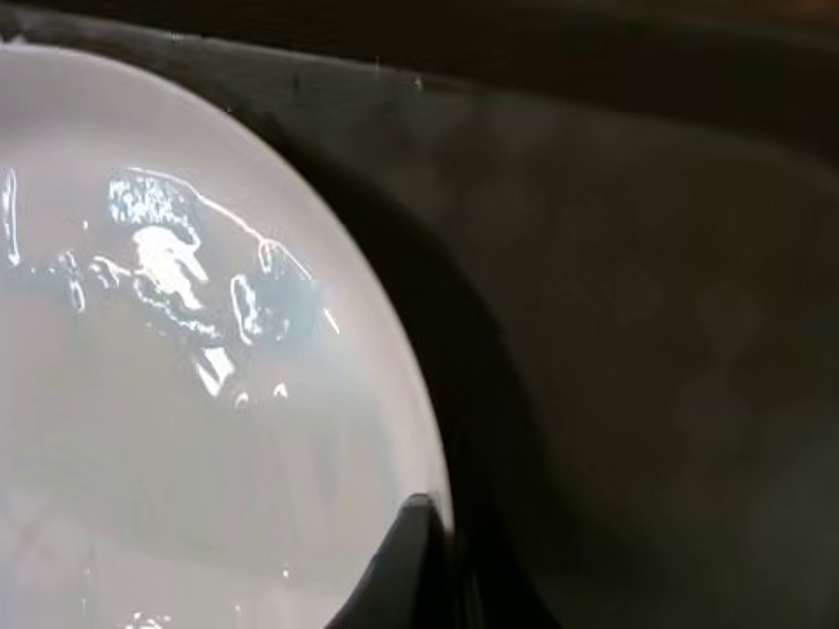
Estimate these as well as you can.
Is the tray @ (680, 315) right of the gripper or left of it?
right
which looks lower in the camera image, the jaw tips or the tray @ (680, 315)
the jaw tips
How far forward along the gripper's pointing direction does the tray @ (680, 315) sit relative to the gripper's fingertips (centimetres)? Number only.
2.0
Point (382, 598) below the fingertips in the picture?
yes
